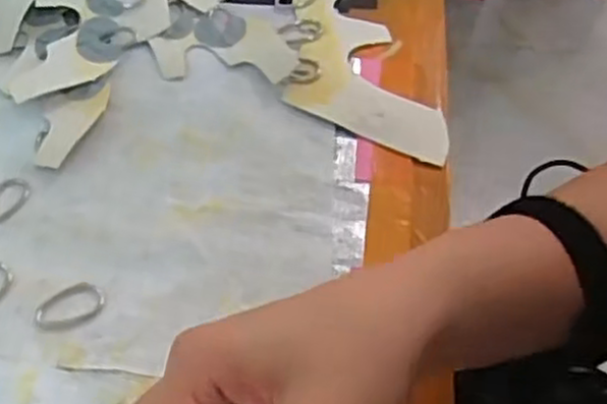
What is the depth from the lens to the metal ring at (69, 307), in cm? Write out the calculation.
Edge pixels: (34, 324), (102, 293)
Physical size across the view ≈ 3.7 cm
Size in the image = √((102 - 34)² + (324 - 293)²) = 75 px
Focal length ≈ 750 px
Depth = focal length · physical size / size in the image = 750 · 3.7 / 75 = 37.0 cm
